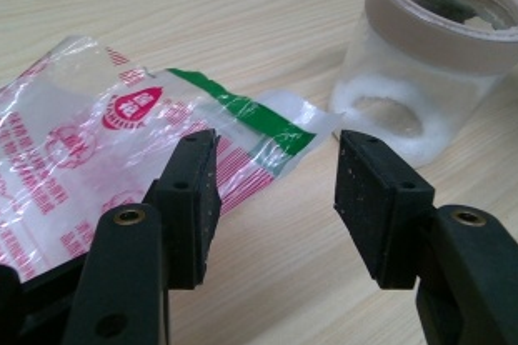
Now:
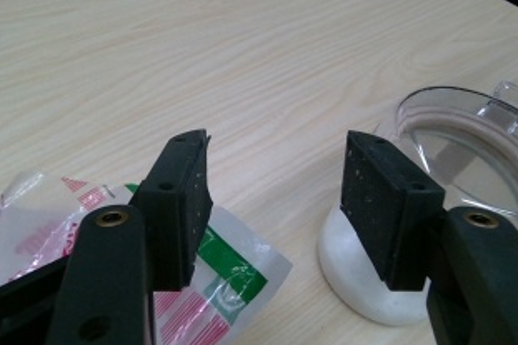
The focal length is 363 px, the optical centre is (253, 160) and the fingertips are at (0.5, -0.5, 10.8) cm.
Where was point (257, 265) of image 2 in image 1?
[303, 127]
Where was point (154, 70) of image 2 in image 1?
[188, 6]
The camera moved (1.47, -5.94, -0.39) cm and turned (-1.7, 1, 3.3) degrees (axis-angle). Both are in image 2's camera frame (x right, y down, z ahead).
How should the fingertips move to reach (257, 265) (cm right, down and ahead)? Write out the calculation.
In image 1: (303, 127)
Lens distortion: small
With the camera's turn undone = (303, 127) rotated by (1.7, -1, -3.3) degrees = (294, 114)
Parallax in y = 114 − 265 = -151 px
Pixels from centre = 114 − 160 = -46 px
Depth = (focal length × move down − pixels from centre × move ahead) ÷ parallax = (363 × (-5.94) − (-46) × (-0.39)) ÷ (-151) = (-2156.22 − 17.94) ÷ (-151) = -2174.16 ÷ (-151) = 14.4 cm
Right of the camera = (x − centre x) × depth ÷ focal length = (257 − 253) × 14.4 ÷ 363 = 0.2 cm
Down from the camera = (y − centre y) × depth ÷ focal length = (265 − 160) × 14.4 ÷ 363 = 4.2 cm
Offset = (right, down, depth) − fingertips = (0.2, 4.2, 14.4) − (0.5, -0.5, 10.8) = (-0.3, 4.7, 3.6) cm
Between the fingers? no
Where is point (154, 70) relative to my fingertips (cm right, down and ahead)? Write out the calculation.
In image 1: (188, 6)
Lens distortion: small
With the camera's turn undone = (188, 6) rotated by (1.7, -1, -3.3) degrees = (171, -3)
Parallax in y = -3 − 70 = -73 px
Pixels from centre = -3 − 160 = -163 px
Depth = (focal length × move down − pixels from centre × move ahead) ÷ parallax = (363 × (-5.94) − (-163) × (-0.39)) ÷ (-73) = (-2156.22 − 63.57) ÷ (-73) = -2219.79 ÷ (-73) = 30.4 cm
Right of the camera = (x − centre x) × depth ÷ focal length = (154 − 253) × 30.4 ÷ 363 = -8.3 cm
Down from the camera = (y − centre y) × depth ÷ focal length = (70 − 160) × 30.4 ÷ 363 = -7.5 cm
Offset = (right, down, depth) − fingertips = (-8.3, -7.5, 30.4) − (0.5, -0.5, 10.8) = (-8.8, -7.0, 19.6) cm
Between the fingers? no
